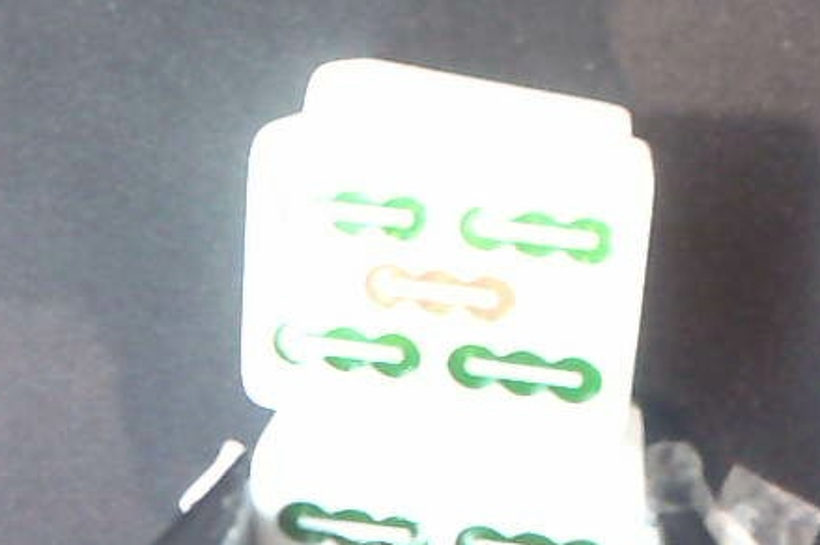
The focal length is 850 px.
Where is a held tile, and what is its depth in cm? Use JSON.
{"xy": [449, 503], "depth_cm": 9.4}
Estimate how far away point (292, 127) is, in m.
0.092
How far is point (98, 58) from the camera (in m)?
0.138
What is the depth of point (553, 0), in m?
0.127
